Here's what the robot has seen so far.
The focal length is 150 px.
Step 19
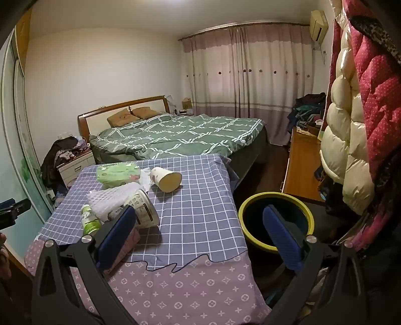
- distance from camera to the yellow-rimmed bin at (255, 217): 0.49 metres
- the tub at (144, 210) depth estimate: 0.28 metres
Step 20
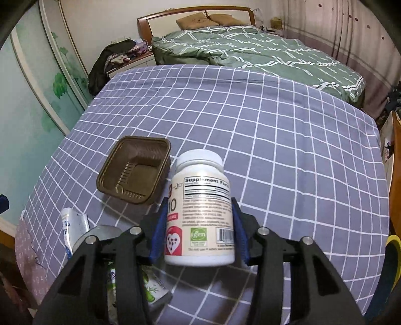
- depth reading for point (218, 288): 0.09 metres
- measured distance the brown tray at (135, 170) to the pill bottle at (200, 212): 0.11 metres
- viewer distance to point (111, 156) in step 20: 0.15 metres
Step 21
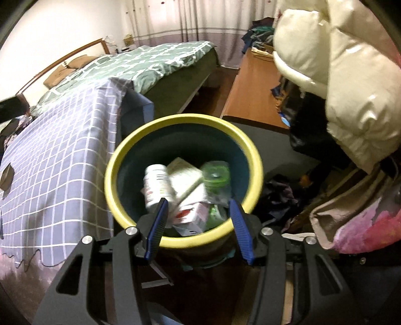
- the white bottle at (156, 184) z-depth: 0.25 metres
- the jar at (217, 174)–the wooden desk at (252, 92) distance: 0.50 metres
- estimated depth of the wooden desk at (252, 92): 0.59 metres
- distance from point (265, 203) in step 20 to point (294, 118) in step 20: 0.13 metres
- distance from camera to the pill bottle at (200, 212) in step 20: 0.09 metres
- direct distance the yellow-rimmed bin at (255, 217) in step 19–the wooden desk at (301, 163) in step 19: 0.69 metres
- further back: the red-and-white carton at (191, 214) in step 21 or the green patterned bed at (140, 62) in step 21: the green patterned bed
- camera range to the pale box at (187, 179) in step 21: 0.31 metres
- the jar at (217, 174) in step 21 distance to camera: 0.29 metres
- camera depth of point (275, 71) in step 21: 0.81 metres
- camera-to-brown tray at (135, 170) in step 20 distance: 0.17 metres
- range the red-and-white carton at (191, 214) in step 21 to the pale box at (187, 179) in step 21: 0.08 metres
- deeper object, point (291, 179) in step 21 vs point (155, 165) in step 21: point (291, 179) in step 21
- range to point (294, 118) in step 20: 0.18 metres
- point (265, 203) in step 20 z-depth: 0.13 metres
